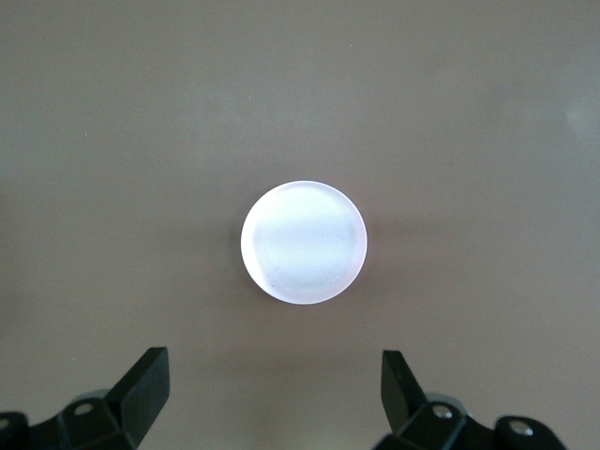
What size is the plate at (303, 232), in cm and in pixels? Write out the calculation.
Real span ≈ 18.5 cm
Edge pixels: (241, 242), (367, 242)
Apparent span = 367 − 241 = 126 px
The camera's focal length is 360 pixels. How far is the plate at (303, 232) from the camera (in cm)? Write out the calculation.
Distance = focal length × real span ÷ apparent span = 360 × 18.5 ÷ 126 = 52.9 cm
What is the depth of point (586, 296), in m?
0.57
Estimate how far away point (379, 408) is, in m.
0.59
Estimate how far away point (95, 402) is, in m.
0.11
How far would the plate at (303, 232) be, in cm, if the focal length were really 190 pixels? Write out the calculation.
Distance = focal length × real span ÷ apparent span = 190 × 18.5 ÷ 126 = 27.9 cm
